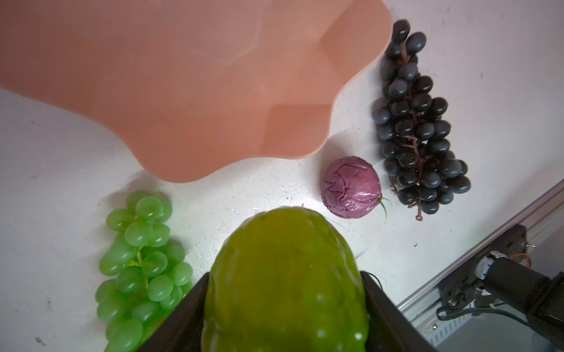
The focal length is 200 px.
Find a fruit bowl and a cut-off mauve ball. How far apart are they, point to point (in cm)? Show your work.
Fruit bowl: pixel (214, 82), depth ≈ 16.9 cm
Cut-off mauve ball: pixel (351, 192), depth ≈ 18.5 cm
Difference across the image ≈ 15.2 cm
Depth difference = 18.5 − 16.9 = 1.6 cm
Straight-line distance = √(difference across the image² + depth difference²) = √(15.2² + 1.6²) = 15.3 cm
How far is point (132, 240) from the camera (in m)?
0.15
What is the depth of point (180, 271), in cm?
17.5
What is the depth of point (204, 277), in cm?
7.5
